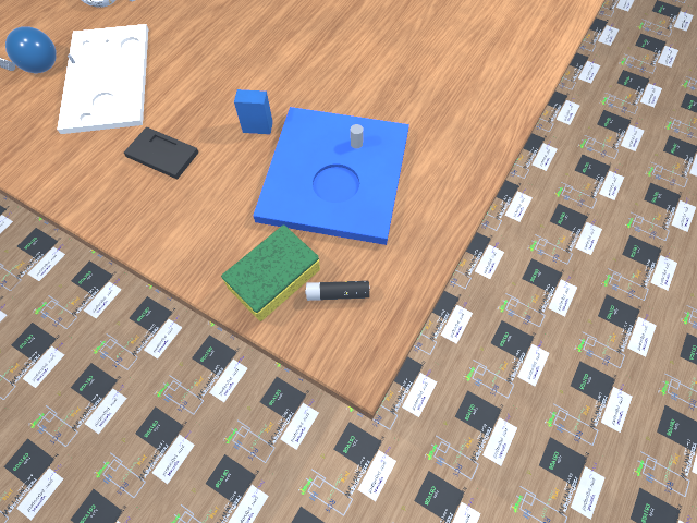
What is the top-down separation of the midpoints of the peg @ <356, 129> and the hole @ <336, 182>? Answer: Roughly 6 cm.
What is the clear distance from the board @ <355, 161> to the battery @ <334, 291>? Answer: Roughly 5 cm.
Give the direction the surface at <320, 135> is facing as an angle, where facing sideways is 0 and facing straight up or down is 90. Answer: Roughly 90 deg.
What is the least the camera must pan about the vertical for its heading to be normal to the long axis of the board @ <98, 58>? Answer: Roughly 82 deg.
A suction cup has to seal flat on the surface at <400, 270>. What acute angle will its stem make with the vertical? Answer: Roughly 0 deg.
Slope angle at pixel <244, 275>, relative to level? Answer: Roughly 0 deg.
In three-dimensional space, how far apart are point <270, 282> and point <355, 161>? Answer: Roughly 19 cm.
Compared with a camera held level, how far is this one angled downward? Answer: Roughly 63 deg.
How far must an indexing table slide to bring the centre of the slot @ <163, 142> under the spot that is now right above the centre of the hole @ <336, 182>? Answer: Roughly 22 cm.
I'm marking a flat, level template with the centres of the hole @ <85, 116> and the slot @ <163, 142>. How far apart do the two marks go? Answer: Roughly 11 cm.
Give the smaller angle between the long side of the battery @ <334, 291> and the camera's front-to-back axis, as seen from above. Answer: Roughly 89 deg.
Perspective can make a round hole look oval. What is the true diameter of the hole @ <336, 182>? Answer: Roughly 5 cm.
